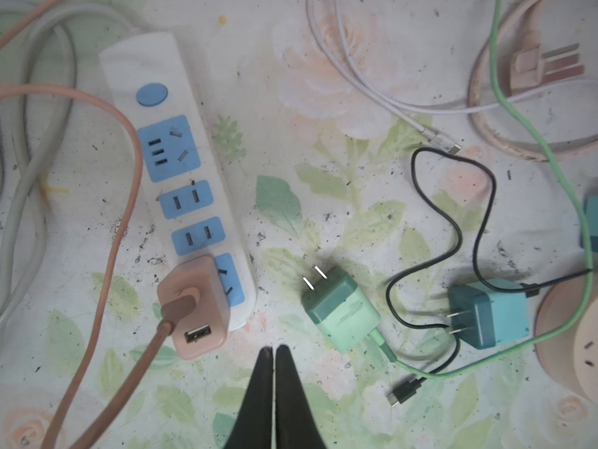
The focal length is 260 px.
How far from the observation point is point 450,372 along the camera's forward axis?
0.223m

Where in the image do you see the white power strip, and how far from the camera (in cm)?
(179, 172), 16.3 cm

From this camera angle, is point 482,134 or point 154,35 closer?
point 154,35

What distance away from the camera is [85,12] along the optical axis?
16.2 cm

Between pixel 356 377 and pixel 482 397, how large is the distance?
0.115m

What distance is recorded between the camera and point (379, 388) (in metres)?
0.231

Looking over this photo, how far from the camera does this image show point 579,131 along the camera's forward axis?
245 millimetres

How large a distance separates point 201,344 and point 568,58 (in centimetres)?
30.5

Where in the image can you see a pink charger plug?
[199,309]

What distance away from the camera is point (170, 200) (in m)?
0.164

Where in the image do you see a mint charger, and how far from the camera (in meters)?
[339,312], 0.191 meters

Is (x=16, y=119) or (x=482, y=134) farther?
(x=482, y=134)

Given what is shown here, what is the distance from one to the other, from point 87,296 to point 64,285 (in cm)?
1.9

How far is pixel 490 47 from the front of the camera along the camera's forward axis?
200 millimetres

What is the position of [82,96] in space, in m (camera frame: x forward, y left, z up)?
(0.161, 0.148, 0.082)

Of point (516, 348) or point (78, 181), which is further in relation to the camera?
point (516, 348)

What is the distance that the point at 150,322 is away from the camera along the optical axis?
0.194m

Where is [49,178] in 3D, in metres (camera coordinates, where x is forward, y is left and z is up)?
(0.174, 0.185, 0.032)

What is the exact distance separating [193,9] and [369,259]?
227mm

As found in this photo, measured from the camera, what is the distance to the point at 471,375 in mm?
245
